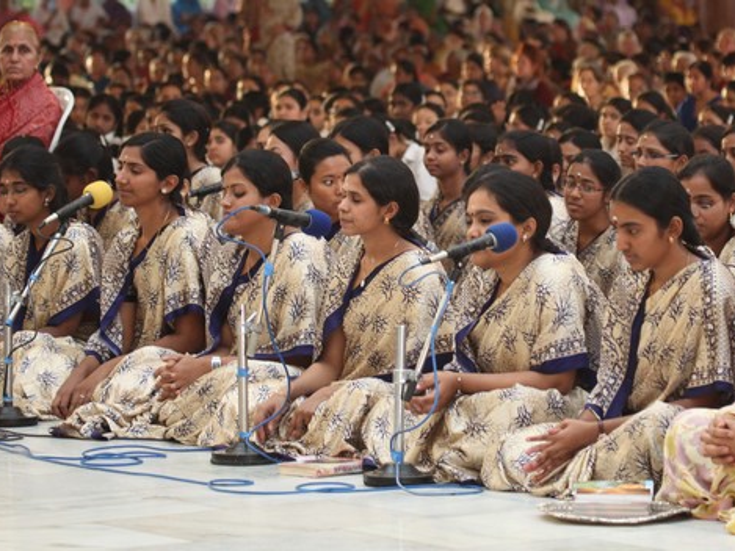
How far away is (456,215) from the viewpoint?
9328 millimetres

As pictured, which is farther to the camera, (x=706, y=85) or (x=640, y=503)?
(x=706, y=85)

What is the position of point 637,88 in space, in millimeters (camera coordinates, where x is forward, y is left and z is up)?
(14030, -1698, 1181)

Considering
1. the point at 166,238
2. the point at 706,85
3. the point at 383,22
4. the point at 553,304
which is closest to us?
the point at 553,304

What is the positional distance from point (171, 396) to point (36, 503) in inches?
59.2

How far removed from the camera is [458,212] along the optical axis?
9.33 metres

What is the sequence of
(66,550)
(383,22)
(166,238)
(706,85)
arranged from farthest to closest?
(383,22) → (706,85) → (166,238) → (66,550)

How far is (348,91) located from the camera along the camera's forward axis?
572 inches

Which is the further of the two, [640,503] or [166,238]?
[166,238]

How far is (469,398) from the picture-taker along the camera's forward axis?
22.4 feet

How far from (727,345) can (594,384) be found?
70cm

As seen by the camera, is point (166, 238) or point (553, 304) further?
point (166, 238)

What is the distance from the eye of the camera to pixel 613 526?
5.89 m

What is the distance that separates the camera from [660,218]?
6390mm

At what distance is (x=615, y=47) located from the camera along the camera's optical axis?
1979 cm

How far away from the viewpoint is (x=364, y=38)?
2030 centimetres

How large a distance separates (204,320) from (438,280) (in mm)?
1274

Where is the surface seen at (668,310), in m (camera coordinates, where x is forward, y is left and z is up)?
(6.45, -0.87, -0.10)

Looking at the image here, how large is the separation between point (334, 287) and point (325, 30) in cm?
1408

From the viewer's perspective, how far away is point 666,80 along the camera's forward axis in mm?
14722

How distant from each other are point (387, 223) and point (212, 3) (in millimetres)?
16631

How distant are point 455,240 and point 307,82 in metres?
10.0

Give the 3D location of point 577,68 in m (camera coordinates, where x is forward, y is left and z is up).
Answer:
(15.79, -1.49, 1.47)
